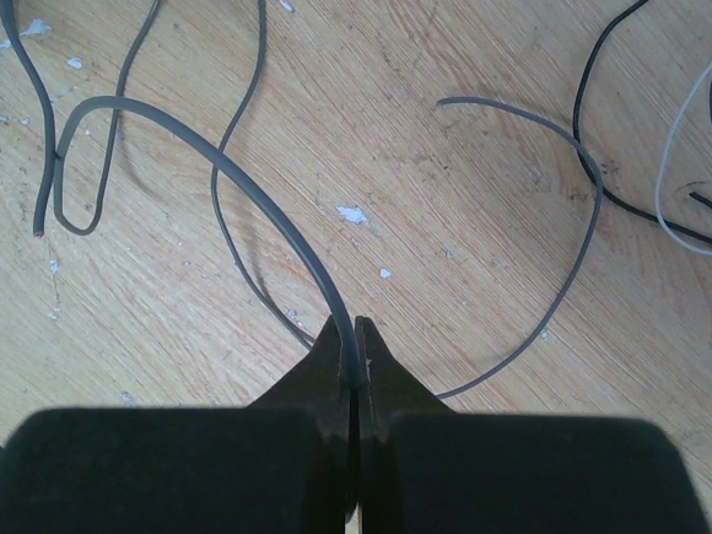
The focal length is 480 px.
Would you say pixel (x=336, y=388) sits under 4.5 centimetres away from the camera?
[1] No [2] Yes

1

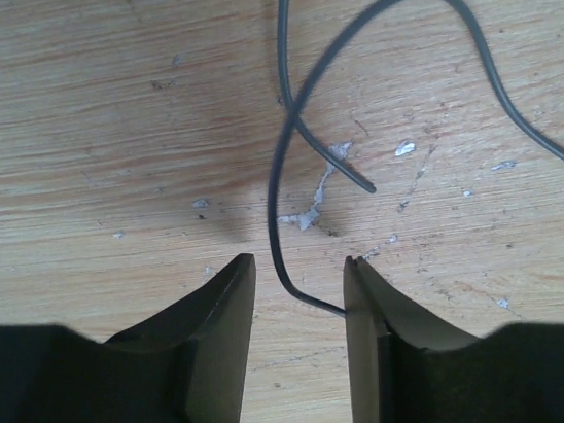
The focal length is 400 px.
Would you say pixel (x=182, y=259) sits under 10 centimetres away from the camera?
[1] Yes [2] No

2

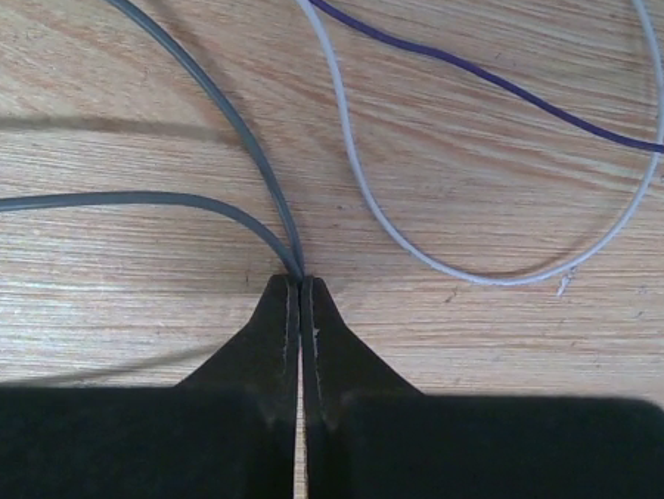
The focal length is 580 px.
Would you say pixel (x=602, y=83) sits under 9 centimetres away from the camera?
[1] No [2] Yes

1

